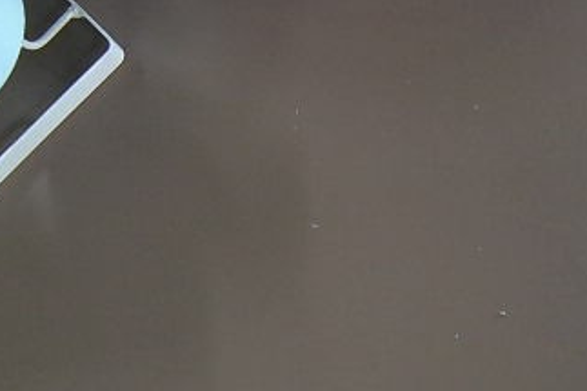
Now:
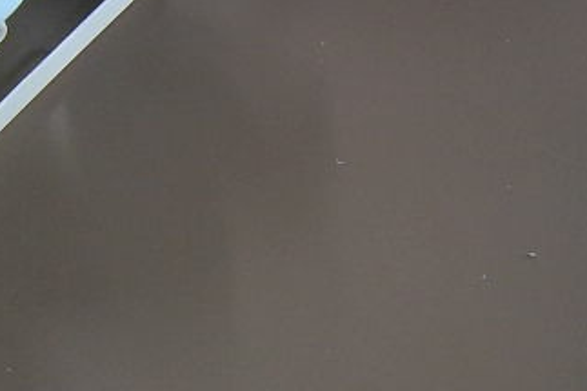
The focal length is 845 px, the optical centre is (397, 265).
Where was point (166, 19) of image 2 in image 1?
[145, 88]
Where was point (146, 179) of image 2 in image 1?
[126, 245]
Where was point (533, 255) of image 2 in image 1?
[504, 314]
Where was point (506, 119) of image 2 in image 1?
[476, 182]
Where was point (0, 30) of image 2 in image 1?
out of view
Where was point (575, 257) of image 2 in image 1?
[545, 315]
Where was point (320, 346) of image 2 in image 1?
out of view
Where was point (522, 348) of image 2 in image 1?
out of view
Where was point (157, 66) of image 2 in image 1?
[136, 134]
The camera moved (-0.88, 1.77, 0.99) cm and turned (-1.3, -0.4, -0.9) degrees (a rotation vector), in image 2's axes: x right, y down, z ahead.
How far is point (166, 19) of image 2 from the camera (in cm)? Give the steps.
In image 1: (145, 88)
Lens distortion: small
With the camera's turn undone = (145, 88) rotated by (1.3, 0.4, 0.9) degrees = (153, 64)
Parallax in y = 64 − 19 = 45 px
Pixels from centre = 64 − 265 = -201 px
Depth = (focal length × move down − pixels from centre × move ahead) ÷ parallax = (845 × 1.77 − (-201) × 0.99) ÷ 45 = (1495.65 − (-198.99)) ÷ 45 = 1694.64 ÷ 45 = 37.7 cm
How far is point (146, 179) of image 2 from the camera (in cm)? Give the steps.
In image 1: (126, 245)
Lens distortion: small
With the camera's turn undone = (126, 245) rotated by (1.3, 0.4, 0.9) degrees = (133, 222)
Parallax in y = 222 − 179 = 43 px
Pixels from centre = 222 − 265 = -43 px
Depth = (focal length × move down − pixels from centre × move ahead) ÷ parallax = (845 × 1.77 − (-43) × 0.99) ÷ 43 = (1495.65 − (-42.57)) ÷ 43 = 1538.22 ÷ 43 = 35.8 cm
